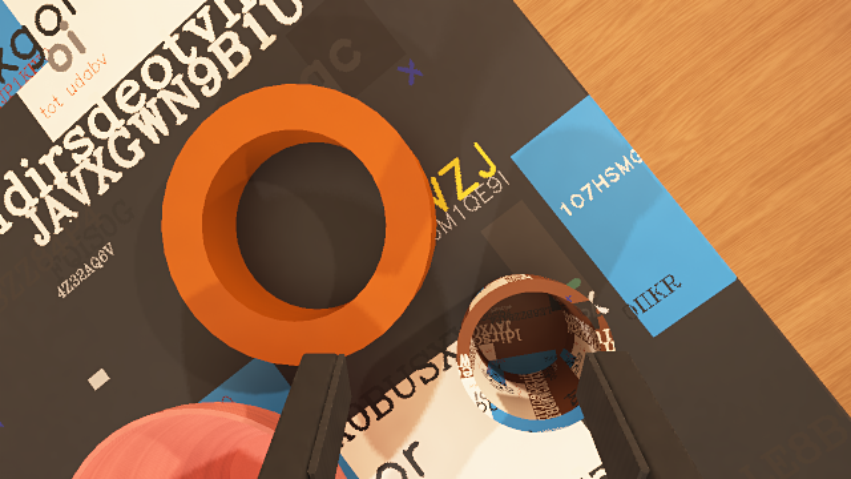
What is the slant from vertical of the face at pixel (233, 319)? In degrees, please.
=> 90 degrees.
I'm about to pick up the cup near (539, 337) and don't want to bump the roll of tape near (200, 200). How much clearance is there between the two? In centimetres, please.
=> 2cm.
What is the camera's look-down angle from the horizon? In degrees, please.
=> 84 degrees.
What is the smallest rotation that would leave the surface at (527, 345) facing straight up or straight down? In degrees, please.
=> 0 degrees.
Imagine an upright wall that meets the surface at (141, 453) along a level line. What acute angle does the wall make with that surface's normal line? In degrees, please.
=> 61 degrees.
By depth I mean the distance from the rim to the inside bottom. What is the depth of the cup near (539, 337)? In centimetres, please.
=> 3cm.
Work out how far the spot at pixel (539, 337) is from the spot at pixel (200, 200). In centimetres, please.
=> 15cm.
